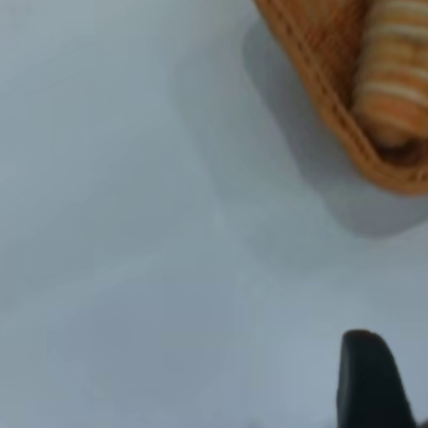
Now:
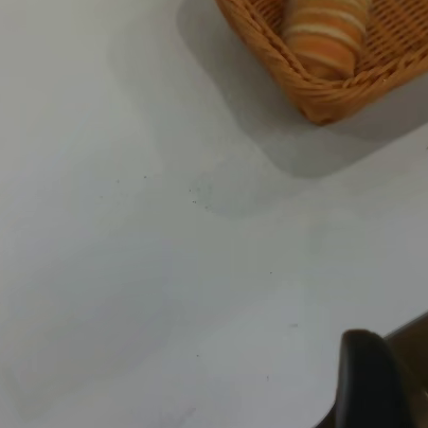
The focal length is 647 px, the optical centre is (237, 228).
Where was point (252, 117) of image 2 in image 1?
[317, 166]
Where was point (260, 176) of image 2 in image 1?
[321, 235]
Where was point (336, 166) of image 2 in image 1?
[402, 227]
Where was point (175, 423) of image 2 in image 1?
out of view
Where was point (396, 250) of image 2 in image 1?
out of view
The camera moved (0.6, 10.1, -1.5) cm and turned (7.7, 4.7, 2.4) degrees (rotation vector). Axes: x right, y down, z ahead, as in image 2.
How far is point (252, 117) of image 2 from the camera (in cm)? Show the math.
Same point in image 1: (317, 166)
Lens distortion: small
Without the rotation = (317, 166) rotated by (-7.7, -4.7, -2.4) degrees = (262, 251)
Parallax in y = 251 - 117 = 134 px
Pixels from centre = 251 - 228 = 23 px
Depth = (focal length * move down - pixels from centre * move ahead) / parallax = (647 * 10.1 - 23 * (-1.5)) / 134 = (6534.7 - (-34.5)) / 134 = 6569.2 / 134 = 49.0 cm
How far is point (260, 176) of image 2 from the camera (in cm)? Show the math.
Same point in image 1: (321, 235)
Lens distortion: small
Without the rotation = (321, 235) rotated by (-7.7, -4.7, -2.4) degrees = (270, 320)
Parallax in y = 320 - 176 = 144 px
Pixels from centre = 320 - 228 = 92 px
Depth = (focal length * move down - pixels from centre * move ahead) / parallax = (647 * 10.1 - 92 * (-1.5)) / 144 = (6534.7 - (-138)) / 144 = 6672.7 / 144 = 46.3 cm
